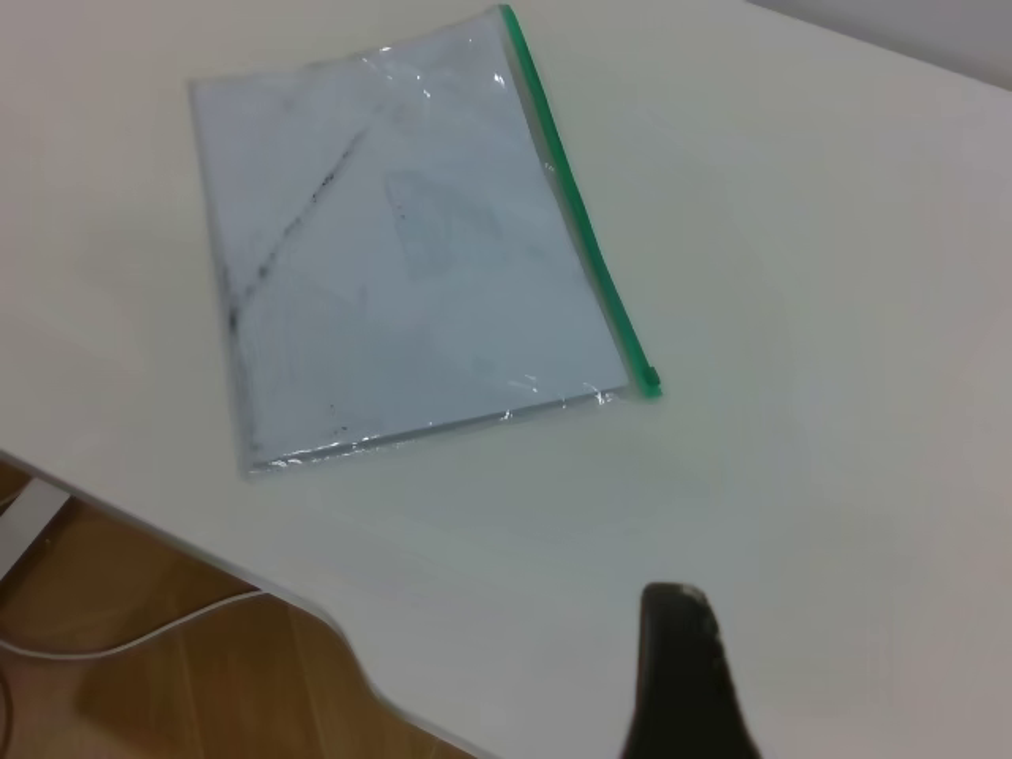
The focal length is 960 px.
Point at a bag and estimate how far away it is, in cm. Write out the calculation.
Position in the image: (397, 255)
Edge pixels: (216, 270), (583, 201)
Size in pixels = √((583 - 216)² + (270 - 201)²) = 373 px
Physical size ≈ 23.7 cm
Distance = focal length × physical size / size in pixels = 960 × 23.7 / 373 = 61.0 cm
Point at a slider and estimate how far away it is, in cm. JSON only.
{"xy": [647, 381], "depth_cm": 56.0}
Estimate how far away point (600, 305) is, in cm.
58.9
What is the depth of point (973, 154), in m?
0.67
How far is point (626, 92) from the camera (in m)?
0.69
